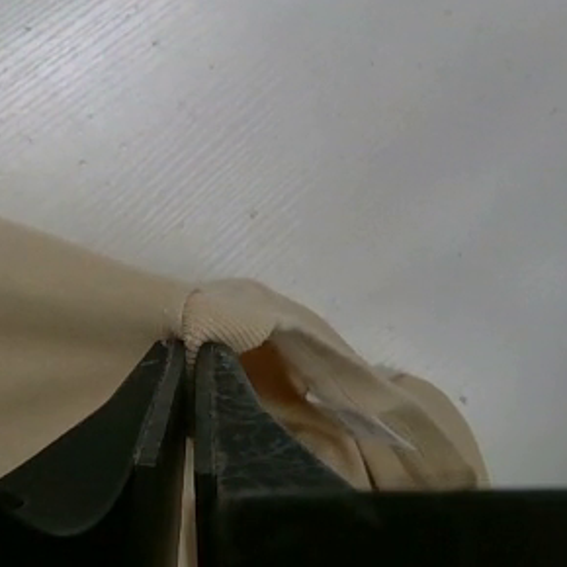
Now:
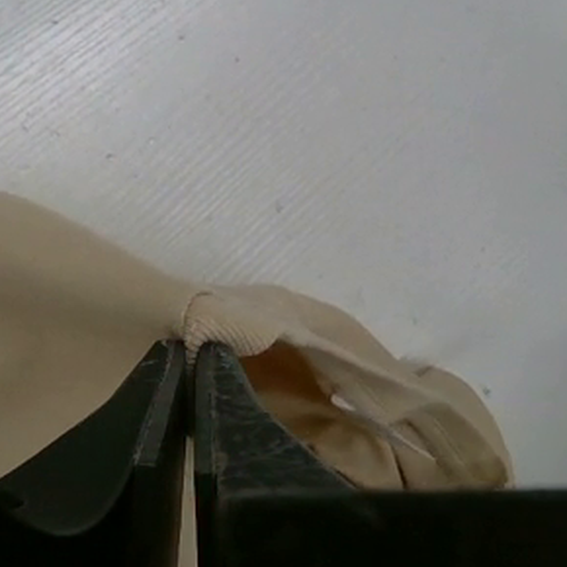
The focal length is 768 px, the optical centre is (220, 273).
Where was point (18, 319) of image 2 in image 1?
out of view
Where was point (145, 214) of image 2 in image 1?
[117, 220]
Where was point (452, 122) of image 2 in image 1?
[430, 128]
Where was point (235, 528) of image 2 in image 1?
on the gripper
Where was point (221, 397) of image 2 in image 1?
on the gripper
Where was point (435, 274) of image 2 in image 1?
[411, 282]
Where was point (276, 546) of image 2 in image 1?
on the gripper
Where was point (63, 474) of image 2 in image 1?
on the gripper
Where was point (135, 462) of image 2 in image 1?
on the gripper
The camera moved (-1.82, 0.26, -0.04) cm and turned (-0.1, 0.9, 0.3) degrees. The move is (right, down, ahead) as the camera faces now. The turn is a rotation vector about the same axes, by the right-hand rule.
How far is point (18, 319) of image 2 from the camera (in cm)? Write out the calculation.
In image 1: out of view, so can't triangulate
Depth by eye ≈ 30.1 cm
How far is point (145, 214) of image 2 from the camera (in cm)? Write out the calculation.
In image 1: (117, 220)
Lens distortion: small
Corrected for the turn = (117, 220) rotated by (0.1, -0.9, -0.3) degrees = (104, 219)
Disparity in x = 104 − 145 = -41 px
Pixels from centre = 104 − 220 = -116 px
Depth = (focal length × move right − pixels from centre × move ahead) ÷ disparity = (768 × (-1.82) − (-116) × (-0.04)) ÷ (-41) = (-1397.76 − 4.64) ÷ (-41) = -1402.4 ÷ (-41) = 34.2 cm
